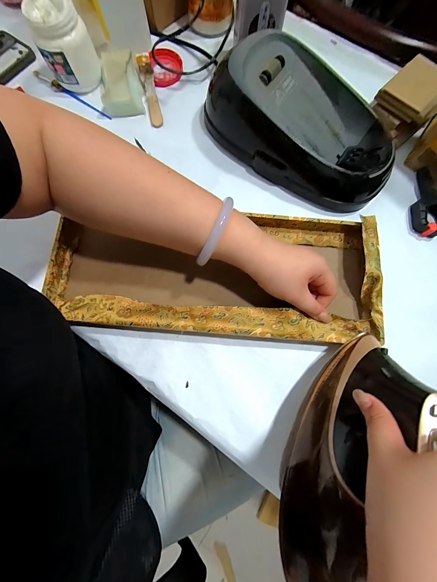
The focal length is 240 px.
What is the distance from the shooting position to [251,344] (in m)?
0.328

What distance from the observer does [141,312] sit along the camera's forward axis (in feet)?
1.014

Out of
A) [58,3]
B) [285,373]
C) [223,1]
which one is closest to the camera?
[285,373]

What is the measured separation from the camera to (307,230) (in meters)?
0.361

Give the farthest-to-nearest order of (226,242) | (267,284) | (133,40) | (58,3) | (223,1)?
(133,40)
(223,1)
(58,3)
(267,284)
(226,242)

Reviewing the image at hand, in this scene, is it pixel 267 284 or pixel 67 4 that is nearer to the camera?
pixel 267 284

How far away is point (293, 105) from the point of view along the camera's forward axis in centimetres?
34.3

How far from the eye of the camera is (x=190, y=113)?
410 mm

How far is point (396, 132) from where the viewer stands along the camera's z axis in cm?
39.5

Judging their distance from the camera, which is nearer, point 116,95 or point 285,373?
point 285,373

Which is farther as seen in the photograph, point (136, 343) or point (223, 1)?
point (223, 1)

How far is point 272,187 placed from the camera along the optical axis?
0.380 meters

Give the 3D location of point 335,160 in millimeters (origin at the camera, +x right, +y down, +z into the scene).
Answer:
(180, -201, 370)

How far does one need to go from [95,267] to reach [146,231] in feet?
0.426

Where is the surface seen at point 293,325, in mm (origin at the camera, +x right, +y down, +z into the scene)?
(94, 42, 299)

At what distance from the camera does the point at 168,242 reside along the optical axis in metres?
0.274

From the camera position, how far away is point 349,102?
352mm

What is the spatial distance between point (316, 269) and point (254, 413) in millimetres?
194

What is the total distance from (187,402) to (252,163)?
36.0 centimetres

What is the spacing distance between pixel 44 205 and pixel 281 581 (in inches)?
51.25

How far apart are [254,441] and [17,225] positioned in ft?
1.449

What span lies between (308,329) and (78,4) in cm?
65.5

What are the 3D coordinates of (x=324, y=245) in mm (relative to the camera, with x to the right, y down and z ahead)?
(157, -67, 356)
